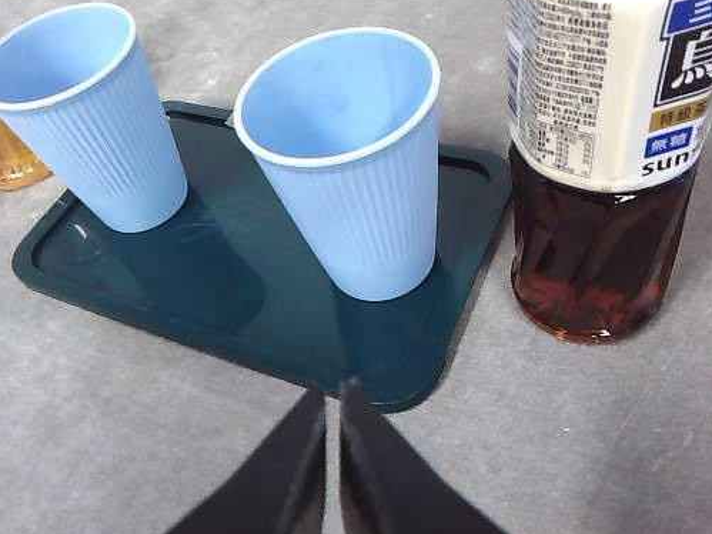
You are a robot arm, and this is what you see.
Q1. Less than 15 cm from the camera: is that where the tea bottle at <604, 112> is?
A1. Nope

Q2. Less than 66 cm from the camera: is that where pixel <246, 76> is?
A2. Yep

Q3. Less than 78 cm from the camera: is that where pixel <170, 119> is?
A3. Yep

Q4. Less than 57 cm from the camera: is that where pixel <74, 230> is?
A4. Yep

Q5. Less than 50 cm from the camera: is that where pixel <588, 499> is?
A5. Yep

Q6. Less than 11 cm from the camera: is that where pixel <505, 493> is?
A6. Nope

